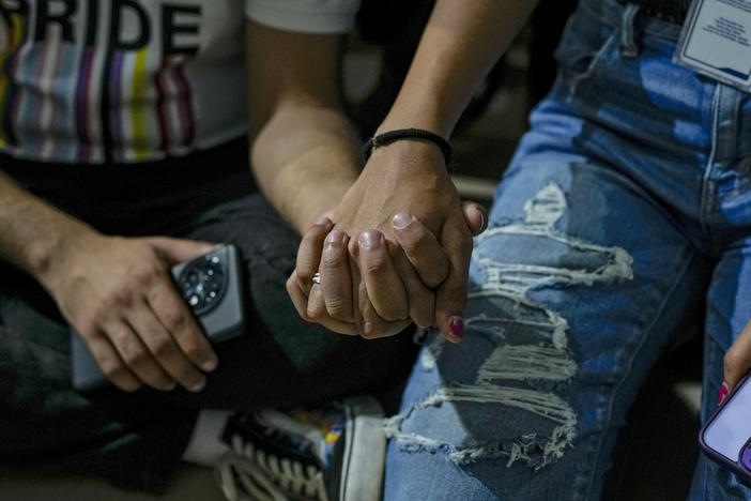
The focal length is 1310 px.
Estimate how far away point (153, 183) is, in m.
1.228
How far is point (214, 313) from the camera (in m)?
1.092
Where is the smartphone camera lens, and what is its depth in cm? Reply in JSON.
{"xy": [203, 284], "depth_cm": 110.2}
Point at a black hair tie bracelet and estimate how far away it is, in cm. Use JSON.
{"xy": [408, 135], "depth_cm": 98.1}
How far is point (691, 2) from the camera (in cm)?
102.4
